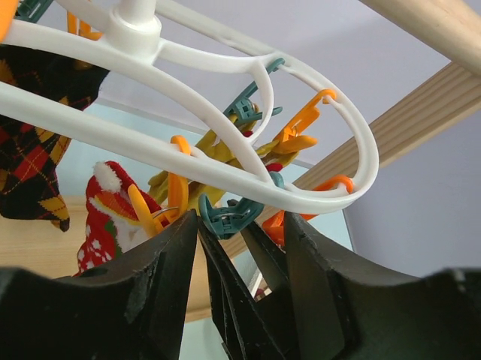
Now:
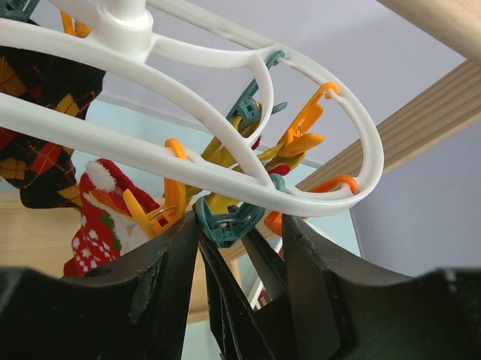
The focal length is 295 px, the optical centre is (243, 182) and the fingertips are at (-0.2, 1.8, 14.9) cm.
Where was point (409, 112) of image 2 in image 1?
[400, 110]
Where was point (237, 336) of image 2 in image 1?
[239, 323]
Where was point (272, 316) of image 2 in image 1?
[272, 306]
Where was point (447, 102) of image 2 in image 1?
[435, 101]
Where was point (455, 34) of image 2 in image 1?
[439, 38]
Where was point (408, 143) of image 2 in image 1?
[399, 140]
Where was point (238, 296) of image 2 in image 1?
[239, 285]
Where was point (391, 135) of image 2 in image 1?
[383, 133]
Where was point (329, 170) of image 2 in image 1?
[321, 170]
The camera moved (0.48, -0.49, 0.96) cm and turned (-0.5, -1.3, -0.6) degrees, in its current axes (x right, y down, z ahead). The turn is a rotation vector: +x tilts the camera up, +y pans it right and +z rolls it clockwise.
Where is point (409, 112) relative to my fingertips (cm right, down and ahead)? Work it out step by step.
Match in image 1: (400, 110)
Lens distortion: small
Without the rotation = (400, 110) rotated by (0.5, 1.3, 0.6) degrees = (410, 108)
Parallax in y = 108 - 112 = -4 px, too small to triangulate
Depth ~ 28.0 cm
Right of the camera ~ 16.0 cm
Down from the camera ~ -6.8 cm
From the fingertips = (right, down, depth) - fingertips = (16.0, -6.8, 28.0) - (-0.2, 1.8, 14.9) = (16.2, -8.6, 13.1) cm
Between the fingers? no
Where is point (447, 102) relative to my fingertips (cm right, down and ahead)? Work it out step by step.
Match in image 1: (435, 101)
Lens distortion: small
Without the rotation = (435, 101) rotated by (0.5, 1.3, 0.6) degrees = (446, 99)
Parallax in y = 99 - 102 = -3 px, too small to triangulate
Depth ~ 25.3 cm
Right of the camera ~ 17.8 cm
Down from the camera ~ -7.0 cm
From the fingertips = (right, down, depth) - fingertips = (17.8, -7.0, 25.3) - (-0.2, 1.8, 14.9) = (18.0, -8.8, 10.4) cm
Between the fingers? no
